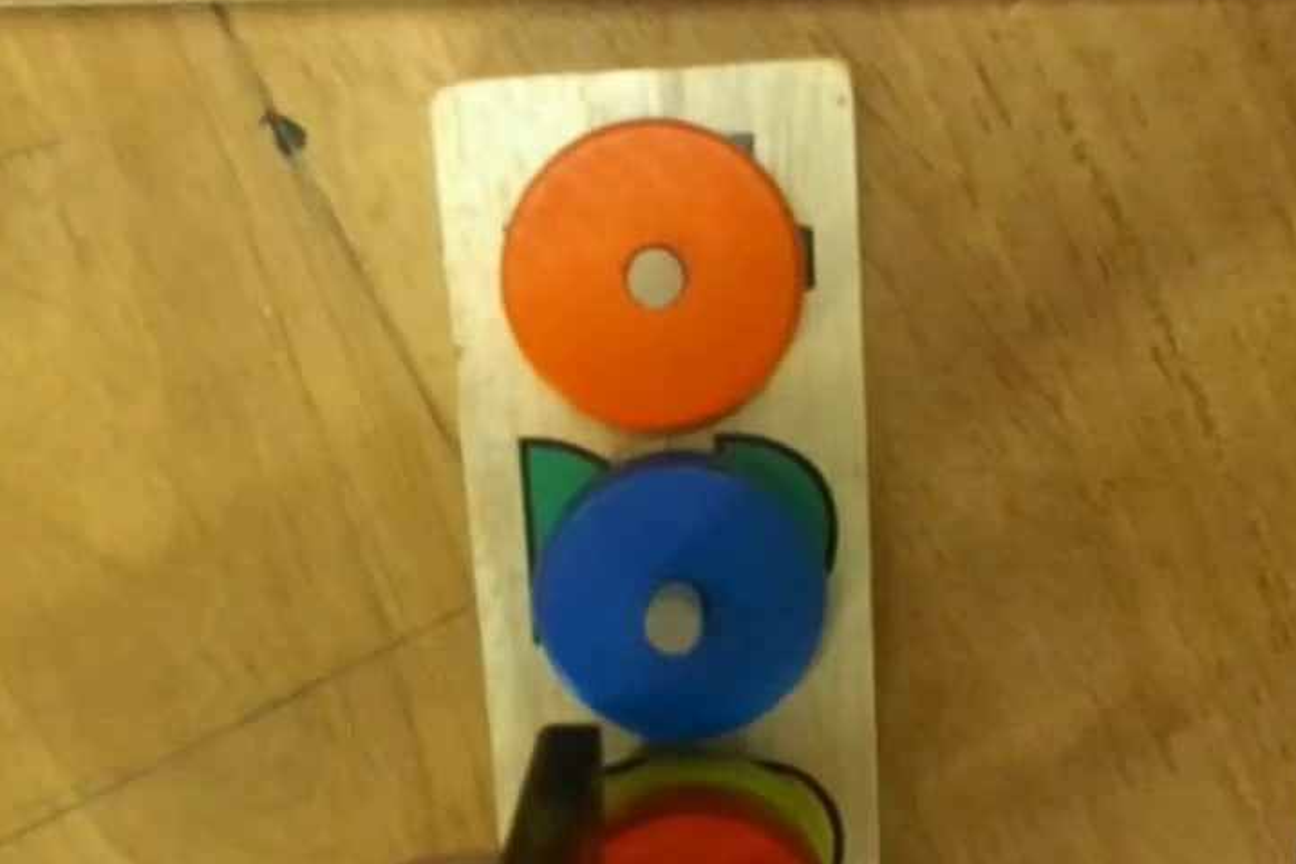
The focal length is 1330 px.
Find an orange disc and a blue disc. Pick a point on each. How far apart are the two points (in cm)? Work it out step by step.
Orange disc: pixel (655, 192), depth ~ 15.7 cm
Blue disc: pixel (671, 526), depth ~ 16.5 cm
Difference across the image ~ 3.9 cm
Depth difference = 16.5 - 15.7 = 0.8 cm
Total distance = sqrt(difference across the image**2 + depth difference**2) = sqrt(3.9**2 + 0.8**2) = 4.0 cm
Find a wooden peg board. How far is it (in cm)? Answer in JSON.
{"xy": [510, 120], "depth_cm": 16.5}
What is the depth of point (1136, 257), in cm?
18.1
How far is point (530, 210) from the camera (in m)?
0.158
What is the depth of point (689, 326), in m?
0.160
